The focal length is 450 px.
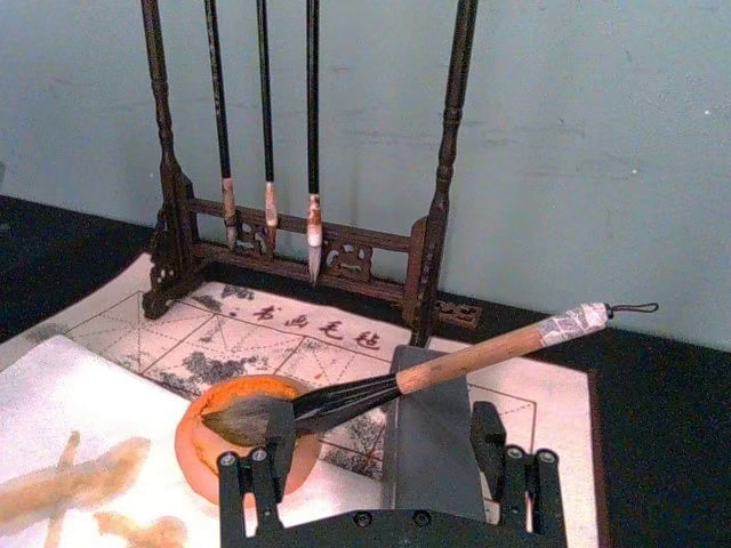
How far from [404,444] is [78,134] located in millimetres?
633

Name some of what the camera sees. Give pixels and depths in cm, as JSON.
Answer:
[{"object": "grey block", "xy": [428, 434], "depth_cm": 23.9}]

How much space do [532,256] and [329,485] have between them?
30.3 centimetres

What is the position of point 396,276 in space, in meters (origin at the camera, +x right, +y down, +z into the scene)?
(0.040, 0.003, 0.526)

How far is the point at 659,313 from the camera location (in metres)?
0.44

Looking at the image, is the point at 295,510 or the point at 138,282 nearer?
the point at 295,510

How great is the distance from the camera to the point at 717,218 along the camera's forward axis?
1.259 feet

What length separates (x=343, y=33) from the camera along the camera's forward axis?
428 millimetres

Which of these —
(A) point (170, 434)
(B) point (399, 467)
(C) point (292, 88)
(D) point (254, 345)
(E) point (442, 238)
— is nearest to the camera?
(B) point (399, 467)

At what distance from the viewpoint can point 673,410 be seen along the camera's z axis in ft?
1.16

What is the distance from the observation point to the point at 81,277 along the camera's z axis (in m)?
0.50

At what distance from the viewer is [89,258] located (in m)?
0.55

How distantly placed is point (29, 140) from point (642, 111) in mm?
784

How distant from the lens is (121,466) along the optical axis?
0.29 metres

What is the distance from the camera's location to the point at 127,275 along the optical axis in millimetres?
506

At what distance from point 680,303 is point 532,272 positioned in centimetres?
13.6

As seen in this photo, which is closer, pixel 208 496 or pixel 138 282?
pixel 208 496

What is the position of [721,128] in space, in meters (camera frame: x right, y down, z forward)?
(0.286, -0.117, 0.355)
